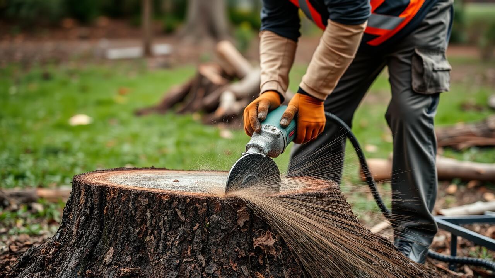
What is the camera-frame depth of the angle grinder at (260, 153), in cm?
189.0
